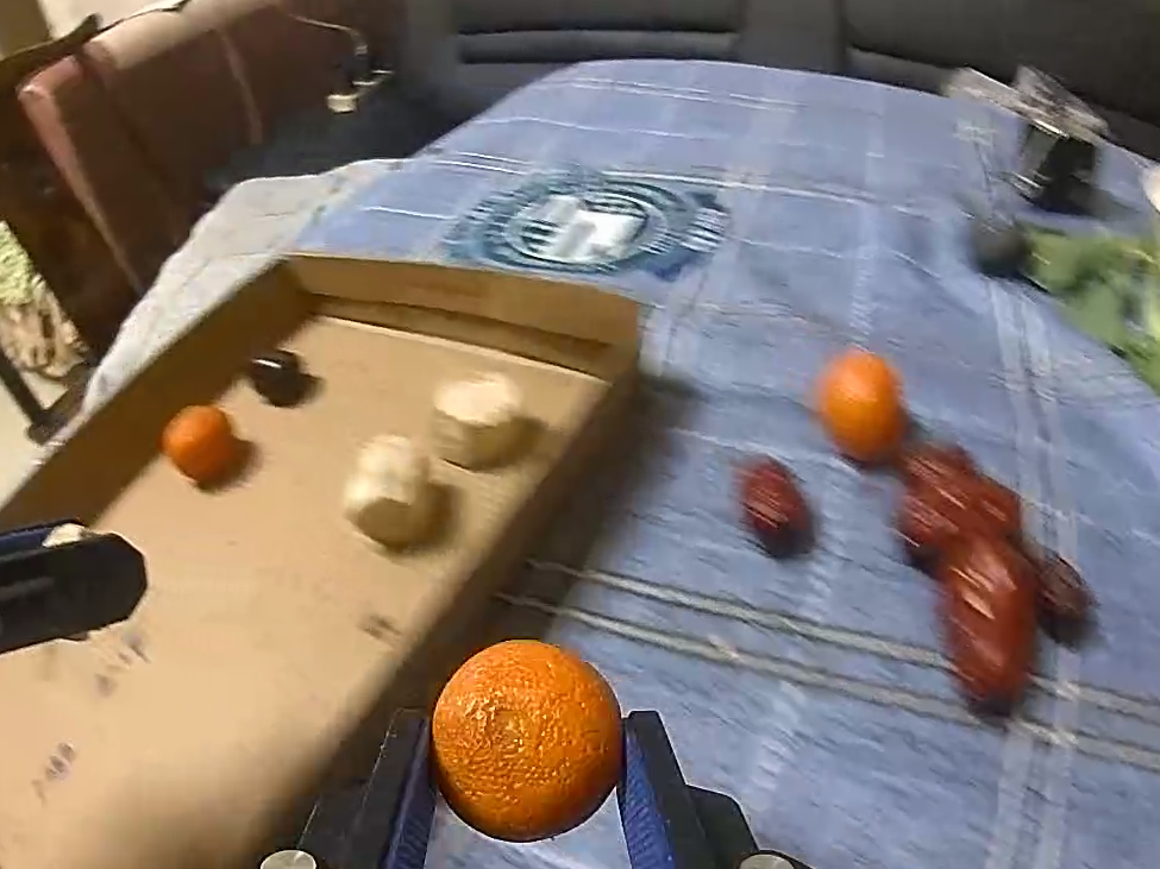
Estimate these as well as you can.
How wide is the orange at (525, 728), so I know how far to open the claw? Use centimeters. 2.9
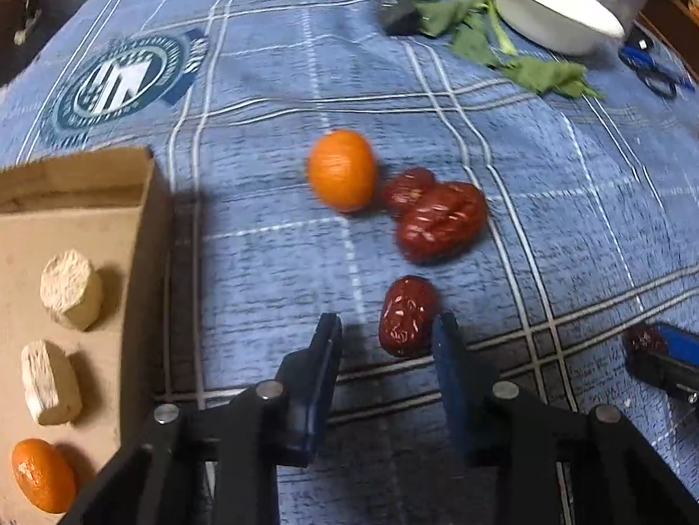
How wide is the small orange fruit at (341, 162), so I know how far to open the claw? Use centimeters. 2.8
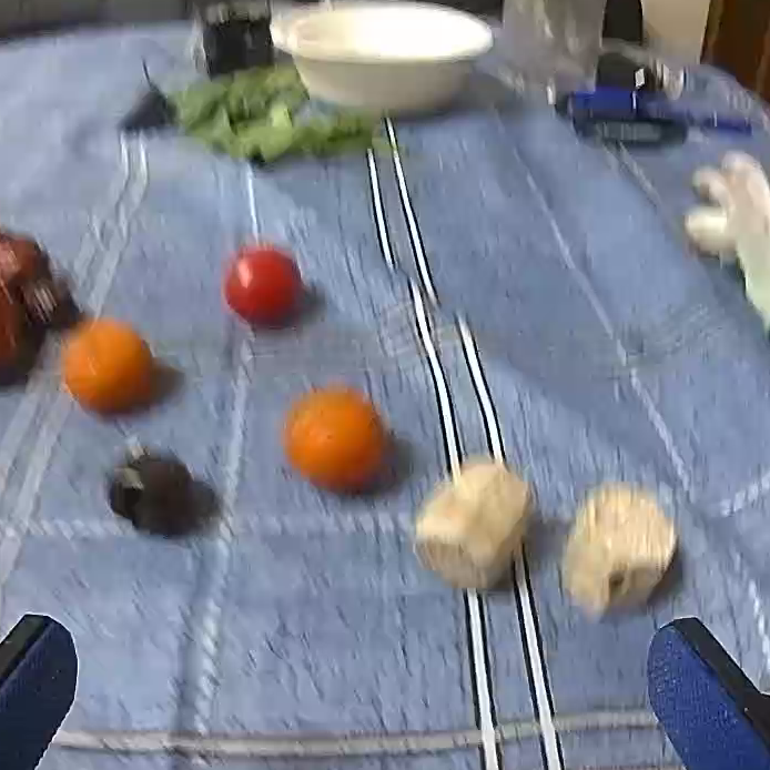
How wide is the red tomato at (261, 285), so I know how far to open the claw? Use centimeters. 2.9
